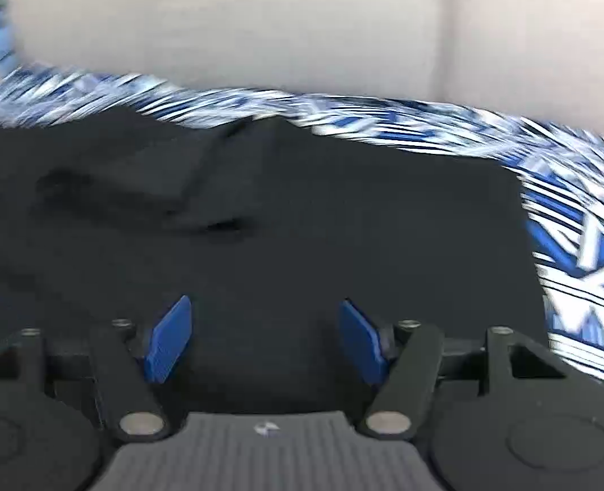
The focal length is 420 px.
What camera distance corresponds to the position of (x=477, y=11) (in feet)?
1.438

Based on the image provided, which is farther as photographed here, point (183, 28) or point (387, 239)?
point (183, 28)

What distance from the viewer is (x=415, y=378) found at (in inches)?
2.99

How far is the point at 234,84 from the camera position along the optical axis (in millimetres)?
503

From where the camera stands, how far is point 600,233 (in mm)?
272

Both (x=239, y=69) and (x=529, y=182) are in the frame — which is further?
(x=239, y=69)

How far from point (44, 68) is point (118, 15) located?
0.165 meters

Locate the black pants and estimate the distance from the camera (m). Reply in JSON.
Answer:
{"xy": [272, 225], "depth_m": 0.247}

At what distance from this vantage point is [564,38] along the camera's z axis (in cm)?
42.0

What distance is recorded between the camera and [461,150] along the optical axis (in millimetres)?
363

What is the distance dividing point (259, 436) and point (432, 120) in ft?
1.412

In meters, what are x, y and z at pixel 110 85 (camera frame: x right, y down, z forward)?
(-0.249, -0.206, 0.488)

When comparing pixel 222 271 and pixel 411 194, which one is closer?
pixel 222 271

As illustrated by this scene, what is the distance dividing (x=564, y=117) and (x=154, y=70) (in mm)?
545

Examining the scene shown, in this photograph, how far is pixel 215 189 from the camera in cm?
25.9

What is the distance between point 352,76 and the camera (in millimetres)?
488

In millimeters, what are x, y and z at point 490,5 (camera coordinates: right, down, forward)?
(241, -288, 431)
